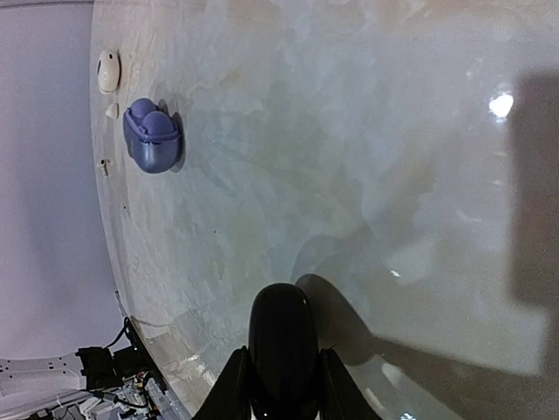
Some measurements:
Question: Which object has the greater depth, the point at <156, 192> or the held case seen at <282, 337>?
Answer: I'd go with the point at <156, 192>.

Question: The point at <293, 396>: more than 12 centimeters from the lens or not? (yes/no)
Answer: no

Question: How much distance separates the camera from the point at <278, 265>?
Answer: That's 12.7 centimeters.

